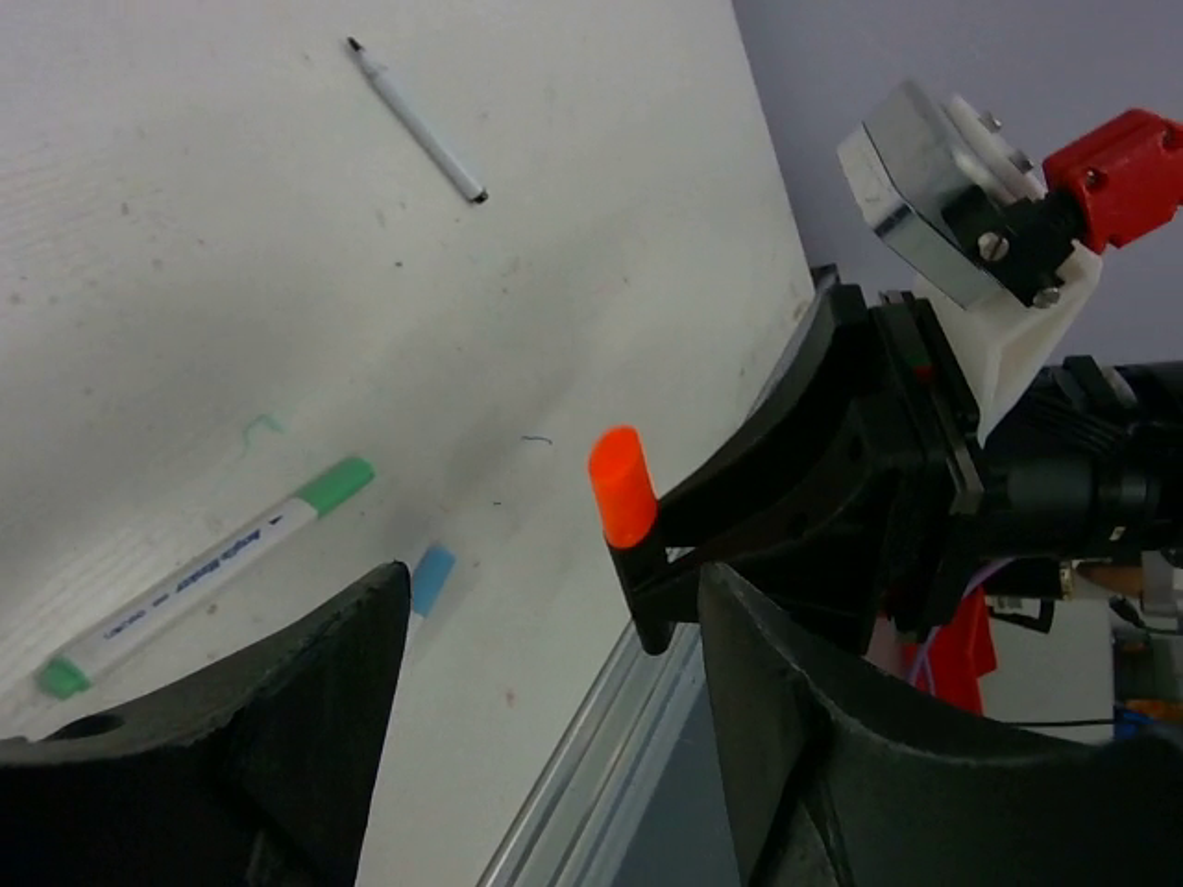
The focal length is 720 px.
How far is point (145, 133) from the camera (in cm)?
23.5
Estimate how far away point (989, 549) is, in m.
0.209
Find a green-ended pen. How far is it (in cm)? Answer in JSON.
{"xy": [100, 647], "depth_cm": 21.2}
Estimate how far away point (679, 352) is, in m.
0.509
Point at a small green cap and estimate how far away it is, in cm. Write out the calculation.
Pixel: (346, 475)
Opposite edges: (310, 503), (368, 463)
Size in the image = sqrt((368 - 310)**2 + (503 - 463)**2) = 70 px
Physical size ~ 2.8 cm
Distance = focal length * physical size / size in the image = 720 * 2.8 / 70 = 28.8 cm
